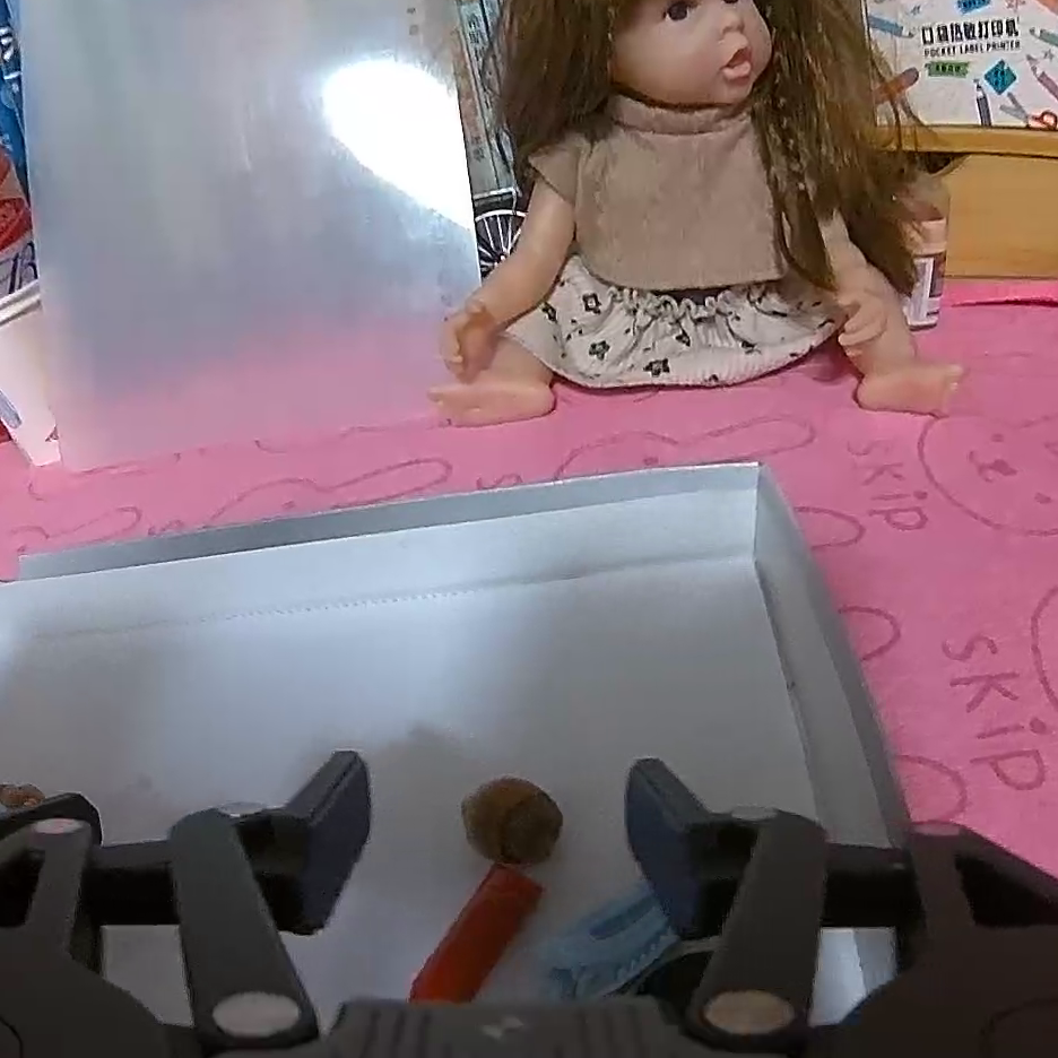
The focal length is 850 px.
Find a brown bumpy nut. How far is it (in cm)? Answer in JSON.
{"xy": [511, 820], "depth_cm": 17.4}
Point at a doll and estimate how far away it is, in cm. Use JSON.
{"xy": [686, 167], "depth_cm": 30.6}
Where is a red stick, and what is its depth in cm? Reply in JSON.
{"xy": [480, 933], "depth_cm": 16.1}
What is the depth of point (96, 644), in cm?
26.3
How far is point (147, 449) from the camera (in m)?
0.383
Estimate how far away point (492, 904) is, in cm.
16.5
